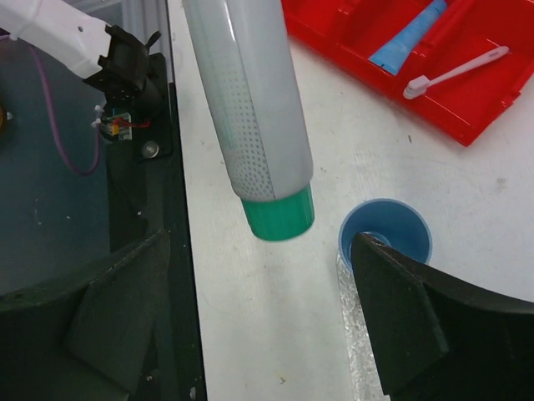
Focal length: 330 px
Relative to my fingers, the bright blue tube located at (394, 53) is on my right.
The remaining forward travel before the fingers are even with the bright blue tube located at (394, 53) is 36.7 cm.
